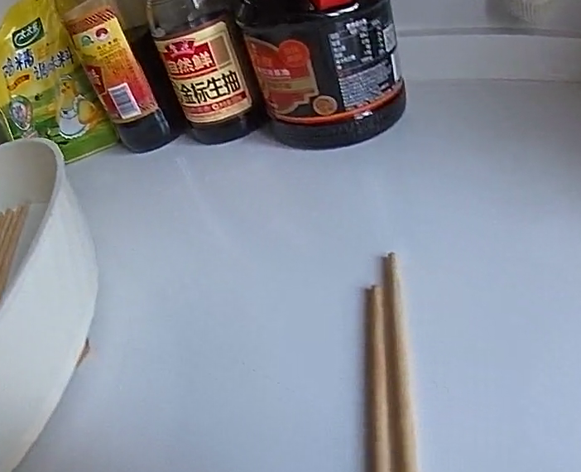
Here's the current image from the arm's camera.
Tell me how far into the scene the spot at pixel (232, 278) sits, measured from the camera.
284 mm
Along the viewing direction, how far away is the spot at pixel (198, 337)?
261 mm
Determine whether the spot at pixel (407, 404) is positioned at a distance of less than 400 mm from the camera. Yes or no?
yes
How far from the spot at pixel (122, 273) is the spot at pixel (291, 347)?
138 mm
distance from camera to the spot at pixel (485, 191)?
285 mm
